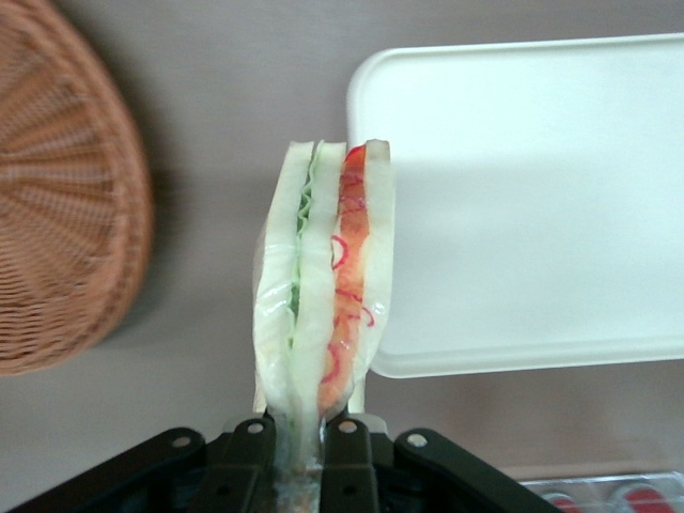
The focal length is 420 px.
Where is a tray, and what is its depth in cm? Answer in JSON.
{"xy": [534, 204], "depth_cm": 32.8}
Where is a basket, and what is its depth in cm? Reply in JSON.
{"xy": [60, 204], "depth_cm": 30.4}
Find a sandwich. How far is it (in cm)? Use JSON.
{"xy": [326, 290], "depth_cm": 14.7}
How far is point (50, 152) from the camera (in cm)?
28.9
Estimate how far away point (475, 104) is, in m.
0.299
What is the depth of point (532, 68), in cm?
29.1
